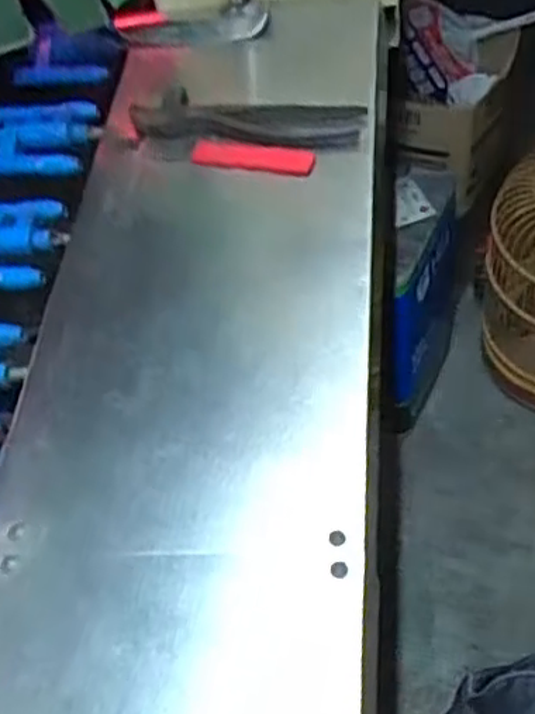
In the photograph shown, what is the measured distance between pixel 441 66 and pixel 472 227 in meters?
0.355

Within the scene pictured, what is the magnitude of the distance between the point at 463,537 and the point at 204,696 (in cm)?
91.5

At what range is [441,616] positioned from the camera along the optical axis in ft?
3.769

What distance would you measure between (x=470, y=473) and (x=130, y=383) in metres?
0.898

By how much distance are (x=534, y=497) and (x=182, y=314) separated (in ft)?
2.896

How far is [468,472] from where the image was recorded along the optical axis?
1.307 meters

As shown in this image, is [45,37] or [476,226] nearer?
[45,37]

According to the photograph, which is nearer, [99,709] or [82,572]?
[99,709]

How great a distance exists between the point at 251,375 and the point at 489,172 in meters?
0.947

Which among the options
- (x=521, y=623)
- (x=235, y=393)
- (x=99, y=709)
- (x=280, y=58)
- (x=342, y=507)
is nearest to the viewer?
(x=99, y=709)

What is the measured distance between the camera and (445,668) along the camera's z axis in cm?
108.1

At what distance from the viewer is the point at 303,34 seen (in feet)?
2.649

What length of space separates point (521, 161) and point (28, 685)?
116.8 cm

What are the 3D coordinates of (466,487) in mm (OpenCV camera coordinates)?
(332, 218, 1287)

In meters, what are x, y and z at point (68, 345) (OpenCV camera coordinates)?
(-0.134, -0.005, 0.566)

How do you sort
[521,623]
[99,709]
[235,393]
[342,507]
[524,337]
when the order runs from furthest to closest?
[524,337] → [521,623] → [235,393] → [342,507] → [99,709]

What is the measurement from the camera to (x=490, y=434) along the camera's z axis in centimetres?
136.1

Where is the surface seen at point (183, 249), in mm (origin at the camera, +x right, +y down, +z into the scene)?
(-61, -77, 620)

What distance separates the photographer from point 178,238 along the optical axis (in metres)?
0.628

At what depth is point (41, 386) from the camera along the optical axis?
0.548 metres

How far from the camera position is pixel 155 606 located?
0.430 meters

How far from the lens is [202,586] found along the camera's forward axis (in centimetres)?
43.5
